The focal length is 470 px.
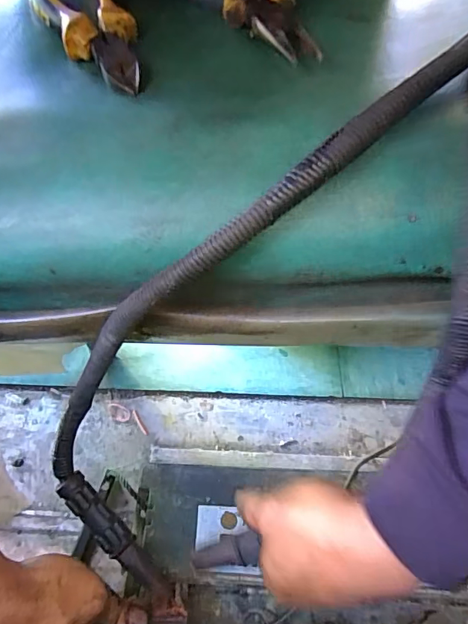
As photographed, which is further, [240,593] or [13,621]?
[240,593]

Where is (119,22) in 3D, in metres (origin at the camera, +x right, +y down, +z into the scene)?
(-0.070, -0.176, 0.287)

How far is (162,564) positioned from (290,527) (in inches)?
6.74

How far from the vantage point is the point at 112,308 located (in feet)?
0.882

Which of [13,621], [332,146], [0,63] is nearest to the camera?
[332,146]

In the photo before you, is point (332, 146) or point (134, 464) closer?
point (332, 146)

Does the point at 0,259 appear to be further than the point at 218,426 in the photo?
No

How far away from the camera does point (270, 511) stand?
0.909 ft

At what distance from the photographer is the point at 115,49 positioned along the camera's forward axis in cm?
28.1

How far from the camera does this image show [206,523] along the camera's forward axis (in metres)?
0.401

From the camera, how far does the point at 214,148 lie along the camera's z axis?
0.799 ft

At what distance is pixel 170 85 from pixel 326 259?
0.136 meters

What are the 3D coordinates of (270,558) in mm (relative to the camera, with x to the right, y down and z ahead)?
(21, 146, 271)

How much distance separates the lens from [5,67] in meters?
0.288

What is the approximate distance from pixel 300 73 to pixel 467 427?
0.659 ft

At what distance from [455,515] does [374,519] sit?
0.036 meters

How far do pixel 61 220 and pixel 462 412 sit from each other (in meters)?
0.220

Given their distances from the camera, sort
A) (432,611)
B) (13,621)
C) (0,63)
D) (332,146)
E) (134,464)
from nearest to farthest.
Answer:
(332,146) < (13,621) < (0,63) < (432,611) < (134,464)

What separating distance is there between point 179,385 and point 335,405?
0.183m

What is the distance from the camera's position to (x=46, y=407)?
0.534m

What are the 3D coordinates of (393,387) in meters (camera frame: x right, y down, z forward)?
(0.183, 0.088, 0.549)

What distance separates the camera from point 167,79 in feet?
0.907

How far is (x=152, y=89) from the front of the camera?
0.890 feet
